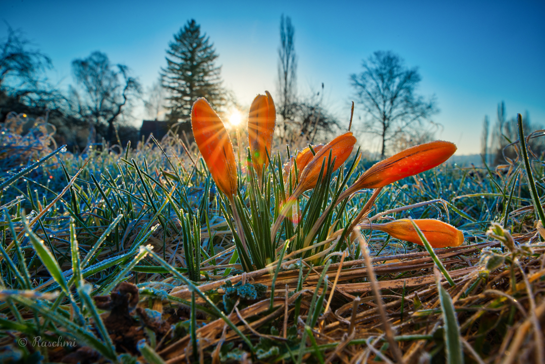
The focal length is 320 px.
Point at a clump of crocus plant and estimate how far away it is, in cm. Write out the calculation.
Position in the image: (305, 180)
Edges: (209, 167), (461, 233)
Span in pixels = sqrt((461 - 209)**2 + (233 - 167)**2) = 260 px
Real span ~ 12.4 cm
Depth = focal length * real span / span in pixels = 320 * 12.4 / 260 = 15.3 cm
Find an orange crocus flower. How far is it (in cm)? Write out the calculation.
Position in the image: (395, 171)
Edges: (307, 238), (449, 142)
Span in pixels = sqrt((449 - 307)**2 + (238 - 142)**2) = 171 px
Real span ~ 7.5 cm
Depth = focal length * real span / span in pixels = 320 * 7.5 / 171 = 14.0 cm
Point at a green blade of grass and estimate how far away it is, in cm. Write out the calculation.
Position in the image: (202, 296)
Edges: (144, 247), (255, 349)
Span in pixels = sqrt((255 - 144)**2 + (349 - 247)**2) = 151 px
Real span ~ 5.2 cm
Depth = focal length * real span / span in pixels = 320 * 5.2 / 151 = 11.0 cm
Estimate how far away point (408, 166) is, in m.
0.137
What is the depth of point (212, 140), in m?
0.131
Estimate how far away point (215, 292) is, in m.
0.137
